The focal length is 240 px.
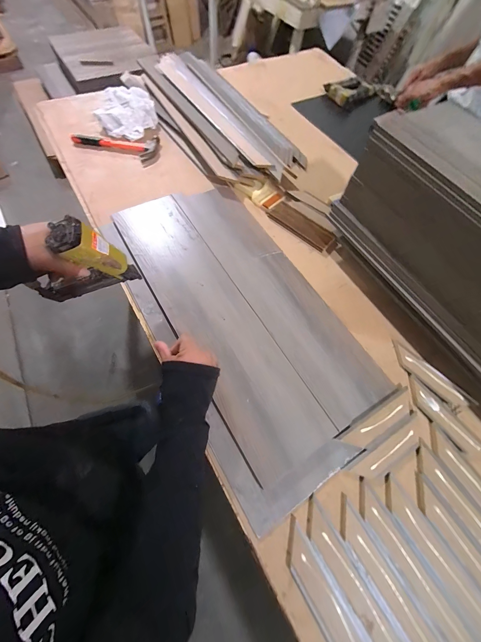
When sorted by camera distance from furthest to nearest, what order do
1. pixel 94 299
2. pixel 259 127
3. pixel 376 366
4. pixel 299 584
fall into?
pixel 94 299 > pixel 259 127 > pixel 376 366 > pixel 299 584

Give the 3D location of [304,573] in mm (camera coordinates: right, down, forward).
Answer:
(94, 372, 360)

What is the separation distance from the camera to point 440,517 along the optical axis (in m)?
0.40

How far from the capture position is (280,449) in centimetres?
41.5

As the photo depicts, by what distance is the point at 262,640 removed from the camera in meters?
1.05

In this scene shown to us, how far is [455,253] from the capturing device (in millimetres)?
463

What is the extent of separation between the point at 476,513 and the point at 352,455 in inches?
8.01

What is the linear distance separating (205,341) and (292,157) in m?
0.67

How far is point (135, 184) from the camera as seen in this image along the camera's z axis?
69.0cm

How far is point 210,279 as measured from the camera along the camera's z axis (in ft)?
1.80

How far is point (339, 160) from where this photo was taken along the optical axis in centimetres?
80.9

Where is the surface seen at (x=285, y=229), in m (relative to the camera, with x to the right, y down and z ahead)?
(0.121, -0.249, 0.664)

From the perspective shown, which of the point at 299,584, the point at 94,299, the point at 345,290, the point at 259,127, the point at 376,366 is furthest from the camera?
the point at 94,299

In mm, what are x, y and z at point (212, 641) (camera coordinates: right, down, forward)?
(-123, 1419, 1082)

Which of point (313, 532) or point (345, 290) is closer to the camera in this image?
point (313, 532)

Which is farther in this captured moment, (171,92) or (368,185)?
(171,92)

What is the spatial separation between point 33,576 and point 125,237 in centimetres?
56.9

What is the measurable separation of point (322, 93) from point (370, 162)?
0.75 m

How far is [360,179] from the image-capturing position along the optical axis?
0.51m

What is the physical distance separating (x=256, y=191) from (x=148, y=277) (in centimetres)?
39.8

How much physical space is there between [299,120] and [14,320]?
5.541 feet

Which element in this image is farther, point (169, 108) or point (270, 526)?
point (169, 108)

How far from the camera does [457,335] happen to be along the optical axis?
0.47 metres
